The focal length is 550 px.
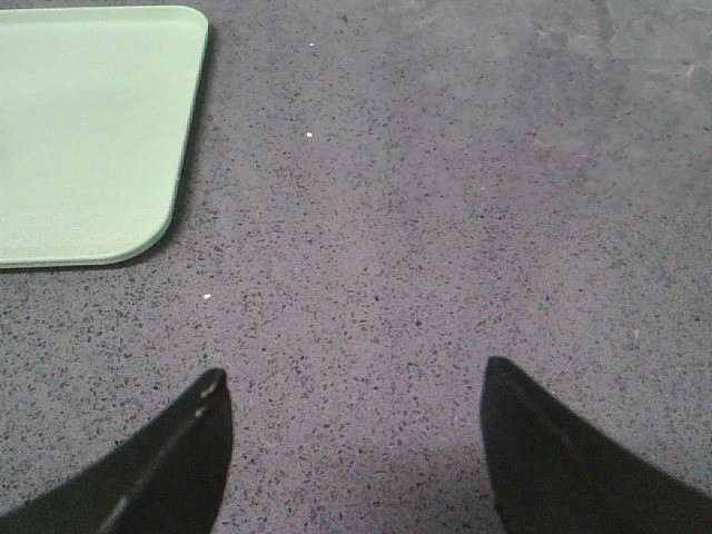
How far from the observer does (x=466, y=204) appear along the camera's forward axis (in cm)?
34.3

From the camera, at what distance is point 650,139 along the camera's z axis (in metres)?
0.376

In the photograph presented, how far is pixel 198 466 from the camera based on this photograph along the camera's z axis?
0.091 meters

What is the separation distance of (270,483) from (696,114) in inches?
14.77

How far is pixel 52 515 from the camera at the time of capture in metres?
0.065

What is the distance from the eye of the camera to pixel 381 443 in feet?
0.836

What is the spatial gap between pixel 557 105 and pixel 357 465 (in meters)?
0.293

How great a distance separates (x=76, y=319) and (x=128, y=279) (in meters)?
0.033

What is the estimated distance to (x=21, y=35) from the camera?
1.503 feet

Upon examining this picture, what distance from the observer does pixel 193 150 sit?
37.6 cm

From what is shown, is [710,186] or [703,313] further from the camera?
[710,186]

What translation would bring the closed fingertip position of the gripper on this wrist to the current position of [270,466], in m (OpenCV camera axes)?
(-0.040, 0.064, 0.133)

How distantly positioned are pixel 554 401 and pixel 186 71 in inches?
15.92

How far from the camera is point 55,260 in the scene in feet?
1.006

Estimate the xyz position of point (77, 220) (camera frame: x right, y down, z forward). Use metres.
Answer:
(-0.167, -0.020, 0.335)

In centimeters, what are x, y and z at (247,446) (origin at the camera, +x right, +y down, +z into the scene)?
(-4.9, 8.9, 25.5)

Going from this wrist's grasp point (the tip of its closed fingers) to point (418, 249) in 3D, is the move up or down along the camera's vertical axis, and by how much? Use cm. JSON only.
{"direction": "up", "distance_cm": 3.5}

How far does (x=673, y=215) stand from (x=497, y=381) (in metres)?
0.291

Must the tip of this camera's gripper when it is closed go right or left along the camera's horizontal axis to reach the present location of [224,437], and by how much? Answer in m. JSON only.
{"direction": "left", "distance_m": 0.027}

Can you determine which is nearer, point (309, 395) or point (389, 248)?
point (309, 395)

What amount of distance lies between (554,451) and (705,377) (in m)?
0.244

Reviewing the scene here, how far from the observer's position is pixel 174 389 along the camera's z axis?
272 millimetres

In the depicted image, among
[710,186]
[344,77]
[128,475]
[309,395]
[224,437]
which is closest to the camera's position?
[128,475]

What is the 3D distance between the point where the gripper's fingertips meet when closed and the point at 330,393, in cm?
15.8

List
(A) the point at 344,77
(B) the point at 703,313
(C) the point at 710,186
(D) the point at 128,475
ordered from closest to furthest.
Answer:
(D) the point at 128,475
(B) the point at 703,313
(C) the point at 710,186
(A) the point at 344,77

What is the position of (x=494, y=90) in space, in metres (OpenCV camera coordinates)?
(0.106, -0.122, 0.412)

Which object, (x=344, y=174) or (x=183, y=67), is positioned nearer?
(x=344, y=174)
